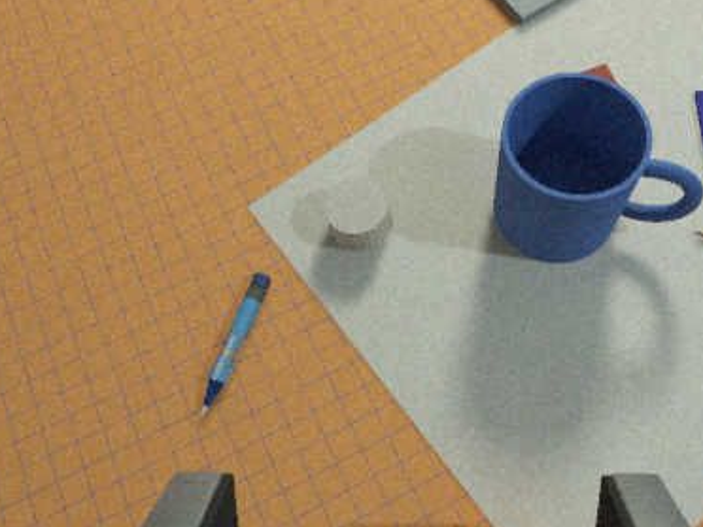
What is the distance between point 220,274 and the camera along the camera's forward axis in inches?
16.58

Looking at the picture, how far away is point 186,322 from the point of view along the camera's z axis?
0.413 m

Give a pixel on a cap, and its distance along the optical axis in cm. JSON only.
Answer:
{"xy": [358, 214], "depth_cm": 39.3}

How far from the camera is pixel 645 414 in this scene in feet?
1.149

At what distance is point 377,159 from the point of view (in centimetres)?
43.5

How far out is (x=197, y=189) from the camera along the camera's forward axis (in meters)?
0.447

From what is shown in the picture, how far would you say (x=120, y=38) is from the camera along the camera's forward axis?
504 mm

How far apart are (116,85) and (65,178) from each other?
76mm

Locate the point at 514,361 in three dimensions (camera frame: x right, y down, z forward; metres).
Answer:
(0.094, 0.057, 0.372)

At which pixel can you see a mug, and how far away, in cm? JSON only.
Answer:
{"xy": [577, 155], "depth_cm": 40.6}

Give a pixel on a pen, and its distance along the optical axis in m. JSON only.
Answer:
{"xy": [237, 337], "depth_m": 0.393}

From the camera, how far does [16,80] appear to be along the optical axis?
1.647 feet

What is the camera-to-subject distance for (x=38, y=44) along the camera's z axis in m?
0.512

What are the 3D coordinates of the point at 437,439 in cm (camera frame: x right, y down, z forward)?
(4.8, 9.7, 36.3)
